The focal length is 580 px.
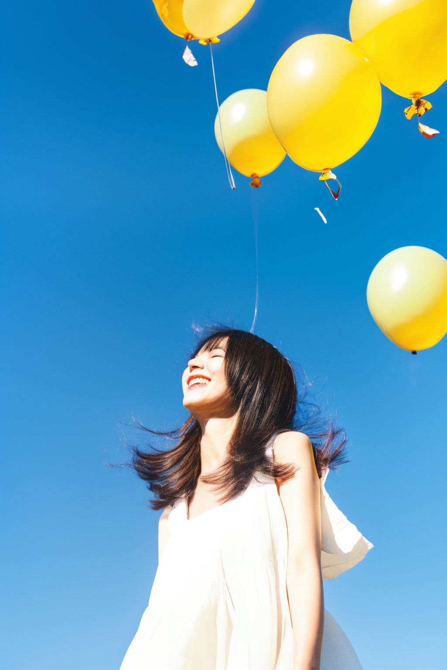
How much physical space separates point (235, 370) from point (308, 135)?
1400 mm

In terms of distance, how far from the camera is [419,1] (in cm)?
299

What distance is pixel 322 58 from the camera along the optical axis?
10.5 feet

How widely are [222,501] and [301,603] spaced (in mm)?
626

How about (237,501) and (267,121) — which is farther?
(267,121)

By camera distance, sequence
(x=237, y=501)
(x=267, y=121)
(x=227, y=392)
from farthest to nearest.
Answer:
(x=267, y=121) → (x=227, y=392) → (x=237, y=501)

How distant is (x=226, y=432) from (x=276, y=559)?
819 millimetres

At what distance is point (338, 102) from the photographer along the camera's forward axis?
3186mm

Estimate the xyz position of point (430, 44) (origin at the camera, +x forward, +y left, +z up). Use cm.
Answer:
(306, -109, 153)

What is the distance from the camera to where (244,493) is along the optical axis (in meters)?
2.71

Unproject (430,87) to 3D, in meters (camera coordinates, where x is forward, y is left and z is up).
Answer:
(3.23, -1.15, 1.38)

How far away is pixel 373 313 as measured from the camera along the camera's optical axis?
493cm

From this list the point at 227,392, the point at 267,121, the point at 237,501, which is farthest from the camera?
the point at 267,121

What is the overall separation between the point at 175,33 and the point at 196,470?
2.92 meters

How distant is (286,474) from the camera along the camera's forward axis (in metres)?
2.66

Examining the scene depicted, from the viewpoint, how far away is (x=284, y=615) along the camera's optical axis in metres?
2.34

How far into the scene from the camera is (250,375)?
128 inches

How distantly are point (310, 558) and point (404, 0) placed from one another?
9.13 feet

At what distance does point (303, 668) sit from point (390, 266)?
3.37m

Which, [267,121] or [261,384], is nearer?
[261,384]

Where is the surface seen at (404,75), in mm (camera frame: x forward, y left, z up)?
(3172, -989, 1421)

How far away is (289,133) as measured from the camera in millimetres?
3373
